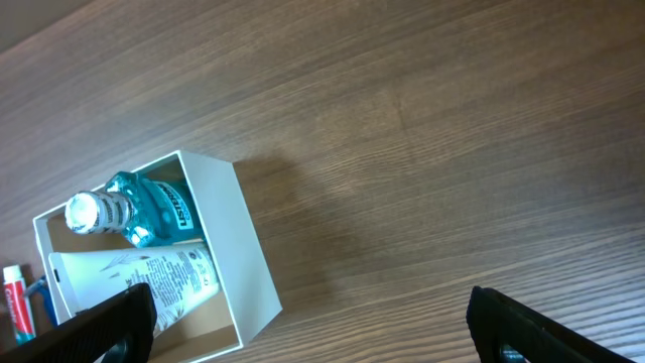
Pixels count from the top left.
**fingertips—the box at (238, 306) distance?
[A] 221 mm
[B] 122 mm**
[A] 221 mm

